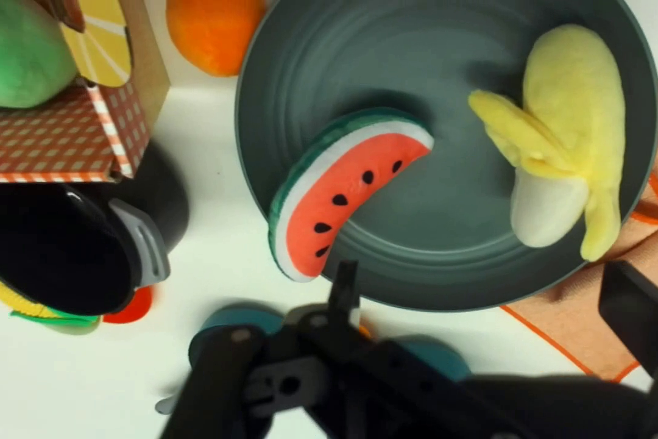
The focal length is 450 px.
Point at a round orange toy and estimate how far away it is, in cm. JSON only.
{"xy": [213, 25], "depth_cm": 23.7}
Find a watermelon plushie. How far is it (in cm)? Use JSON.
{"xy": [365, 148], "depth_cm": 26.1}
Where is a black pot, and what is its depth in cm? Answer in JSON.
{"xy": [88, 235], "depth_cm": 35.5}
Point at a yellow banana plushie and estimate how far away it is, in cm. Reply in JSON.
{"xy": [560, 138], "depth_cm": 23.9}
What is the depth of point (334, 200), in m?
0.271
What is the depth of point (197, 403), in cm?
8.7
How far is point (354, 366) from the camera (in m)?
0.092
